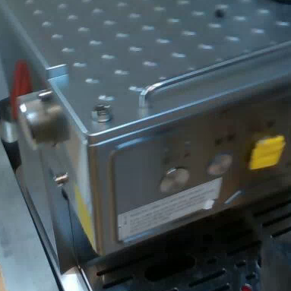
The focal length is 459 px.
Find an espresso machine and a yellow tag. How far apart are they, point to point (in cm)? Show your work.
Espresso machine: at (157, 54), depth ≈ 26.0 cm
Yellow tag: at (266, 151), depth ≈ 26.7 cm
Gap in the image plane ≈ 8.4 cm
Depth gap = 26.7 − 26.0 = 0.7 cm
Total distance = √(gap in the image plane² + depth gap²) = √(8.4² + 0.7²) = 8.4 cm
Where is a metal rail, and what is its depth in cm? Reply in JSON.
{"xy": [1, 214], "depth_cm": 53.4}
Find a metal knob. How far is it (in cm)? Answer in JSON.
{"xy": [42, 121], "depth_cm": 28.7}
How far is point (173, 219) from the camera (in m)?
0.287
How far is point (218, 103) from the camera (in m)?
0.233
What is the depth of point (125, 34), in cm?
27.7
